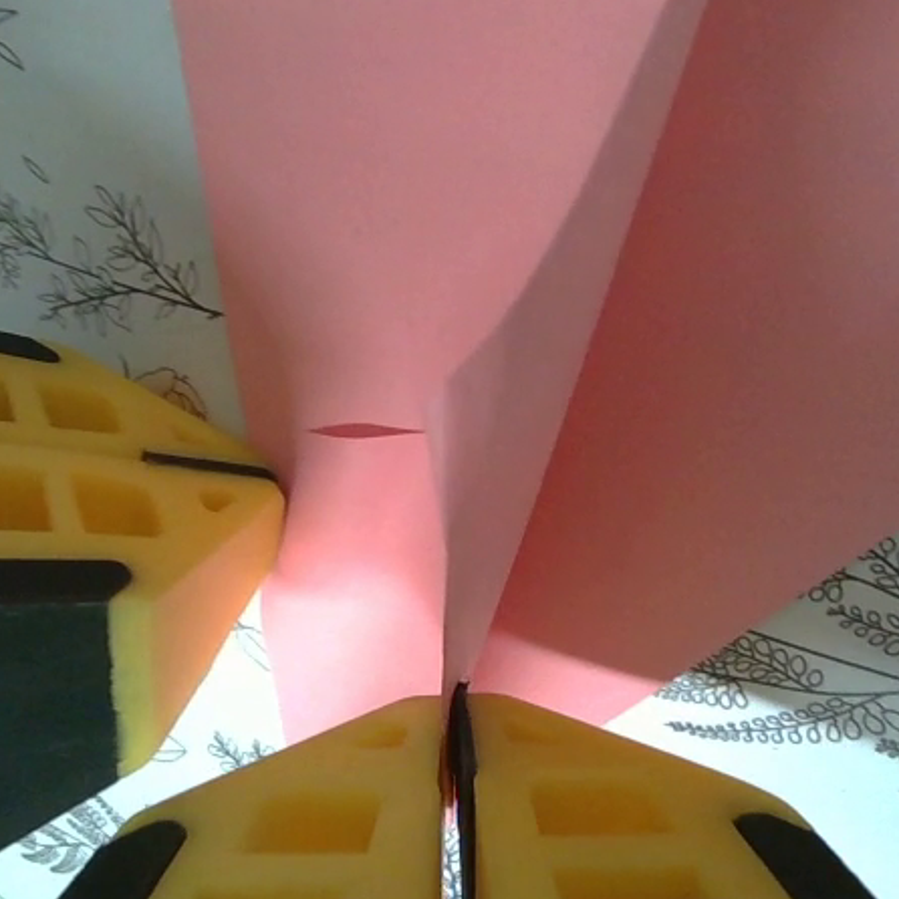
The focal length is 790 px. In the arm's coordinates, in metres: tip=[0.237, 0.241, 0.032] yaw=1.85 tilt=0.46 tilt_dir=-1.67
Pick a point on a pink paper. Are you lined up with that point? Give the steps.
Pink paper: at (795, 379)
Spot straight below the gripper: (512, 646)
Error right in the image ≈ 0.032 m
Error up in the image ≈ 0.041 m
Image right, in the arm's axes = (cos(yaw), sin(yaw)) = (cos(1.85), sin(1.85)) = (-0.276, 0.961)
Image up, in the arm's axes = (-sin(yaw), cos(yaw)) = (-0.961, -0.276)
Move = error right * image right + error up * image up = 0.032 * (-0.276, 0.961) + 0.041 * (-0.961, -0.276) = (-0.048, 0.019) m
New position = tip + move = (0.237, 0.241) + (-0.048, 0.019) = (0.189, 0.260) m
Length of the move = sqrt((-0.048)^2 + 0.019^2) = 0.052 m
Lined up (within 0.02 m)? 0.052 >= 0.02, so no
